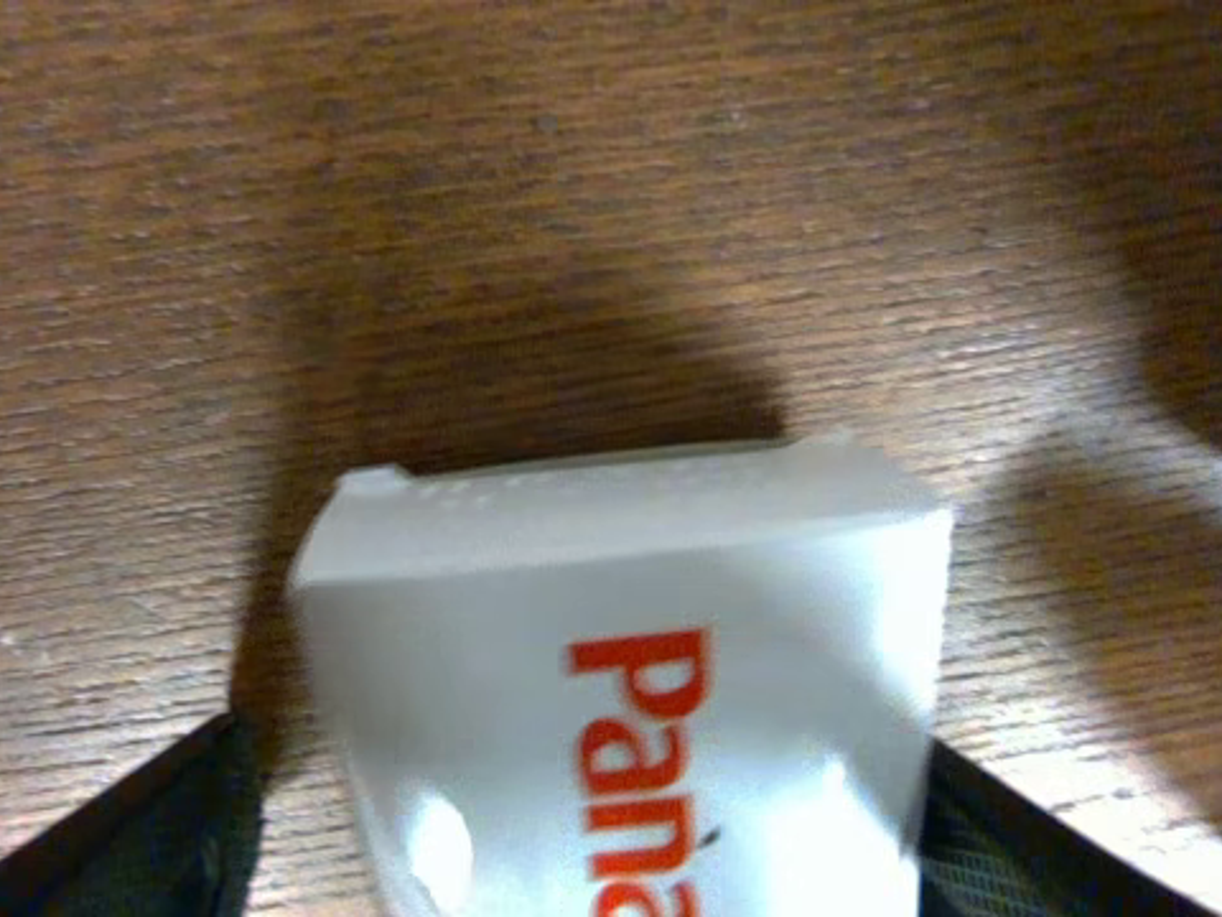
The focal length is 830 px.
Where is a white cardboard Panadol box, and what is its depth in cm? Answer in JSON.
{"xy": [622, 635], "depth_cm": 6.6}
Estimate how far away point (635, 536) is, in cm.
6.6
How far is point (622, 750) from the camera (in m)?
0.069
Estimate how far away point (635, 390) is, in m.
0.085
